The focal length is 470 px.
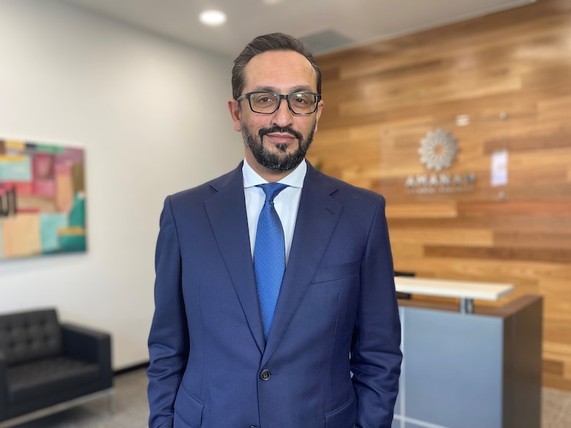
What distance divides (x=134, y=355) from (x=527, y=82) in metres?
4.69

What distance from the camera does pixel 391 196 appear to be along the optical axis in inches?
213

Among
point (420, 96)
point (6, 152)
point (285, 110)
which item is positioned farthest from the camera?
point (420, 96)

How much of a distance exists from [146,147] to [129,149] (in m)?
0.21

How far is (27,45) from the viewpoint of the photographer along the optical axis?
4.00 metres

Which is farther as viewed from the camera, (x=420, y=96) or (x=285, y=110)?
(x=420, y=96)

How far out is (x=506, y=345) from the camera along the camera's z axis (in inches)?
91.4

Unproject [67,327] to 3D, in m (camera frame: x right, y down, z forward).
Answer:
(-1.80, 0.94, 3.90)

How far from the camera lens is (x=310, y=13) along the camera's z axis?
4.54 m

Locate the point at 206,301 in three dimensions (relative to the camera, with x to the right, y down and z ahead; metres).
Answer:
(-0.21, 0.23, 1.24)

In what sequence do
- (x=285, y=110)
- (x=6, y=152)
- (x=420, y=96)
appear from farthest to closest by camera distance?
(x=420, y=96) → (x=6, y=152) → (x=285, y=110)

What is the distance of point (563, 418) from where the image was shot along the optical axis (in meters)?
3.72

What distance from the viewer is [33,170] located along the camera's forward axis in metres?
4.00

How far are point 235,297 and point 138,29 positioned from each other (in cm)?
446

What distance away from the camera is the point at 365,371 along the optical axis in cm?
132

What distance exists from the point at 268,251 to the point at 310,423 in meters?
0.44

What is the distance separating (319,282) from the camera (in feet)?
3.96

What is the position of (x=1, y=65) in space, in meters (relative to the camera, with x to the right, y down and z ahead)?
(-2.31, -1.20, 3.82)

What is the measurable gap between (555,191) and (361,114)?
7.49 feet

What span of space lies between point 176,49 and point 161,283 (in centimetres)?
454

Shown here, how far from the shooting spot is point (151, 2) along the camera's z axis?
4.27m

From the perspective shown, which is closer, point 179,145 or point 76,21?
point 76,21

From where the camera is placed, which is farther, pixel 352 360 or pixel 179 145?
pixel 179 145
